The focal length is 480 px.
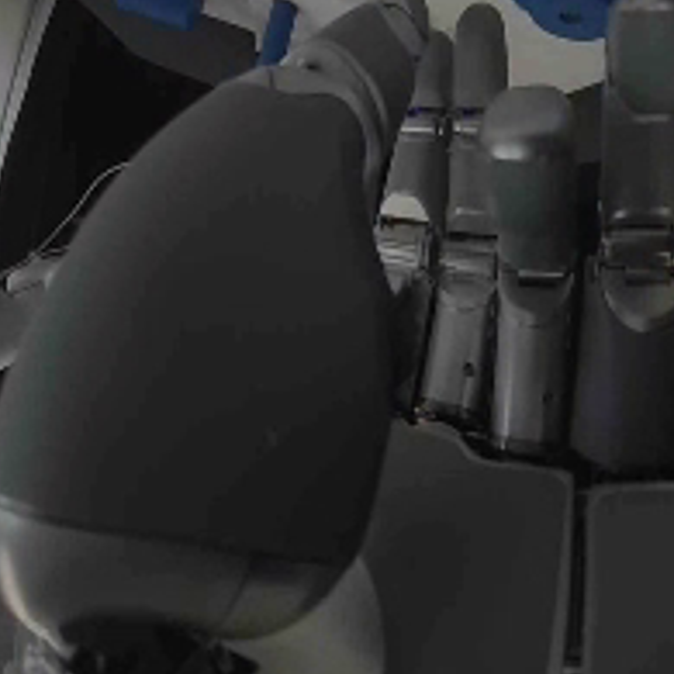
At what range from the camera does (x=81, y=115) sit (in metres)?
1.329

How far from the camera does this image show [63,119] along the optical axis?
51.64 inches

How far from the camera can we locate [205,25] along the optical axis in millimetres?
398

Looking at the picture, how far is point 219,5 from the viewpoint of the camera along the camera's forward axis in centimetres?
31.0

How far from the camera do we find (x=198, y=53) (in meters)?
0.512

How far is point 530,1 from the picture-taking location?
152 millimetres
